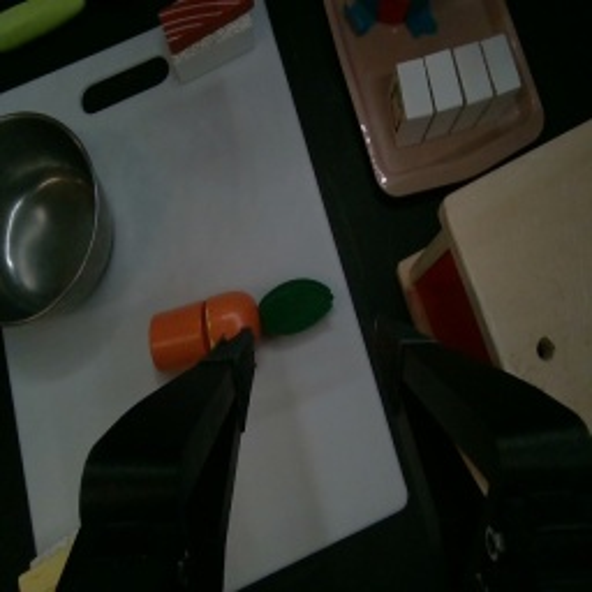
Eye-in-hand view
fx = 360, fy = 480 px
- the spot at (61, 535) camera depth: 0.266 m
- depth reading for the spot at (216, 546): 0.100 m
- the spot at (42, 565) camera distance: 0.236 m
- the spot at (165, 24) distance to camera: 0.286 m
